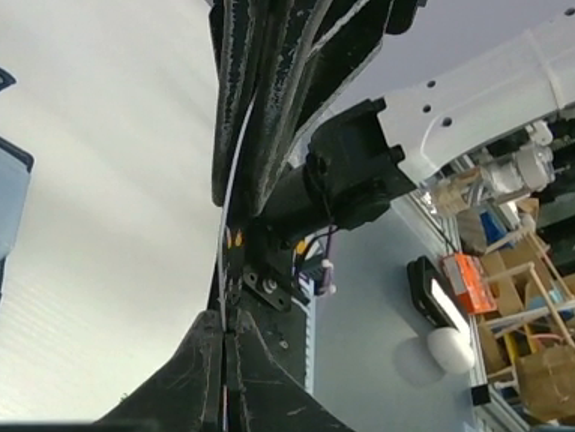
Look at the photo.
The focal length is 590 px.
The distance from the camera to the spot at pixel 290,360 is 20.1 in.
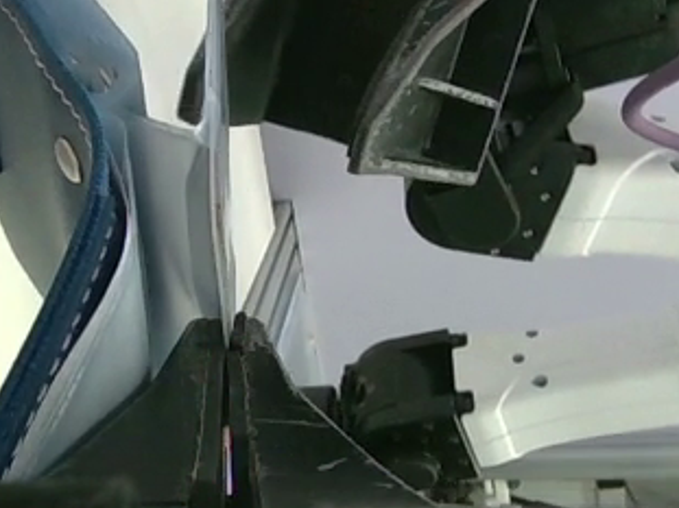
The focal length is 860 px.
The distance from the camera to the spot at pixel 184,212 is 5.2 in.
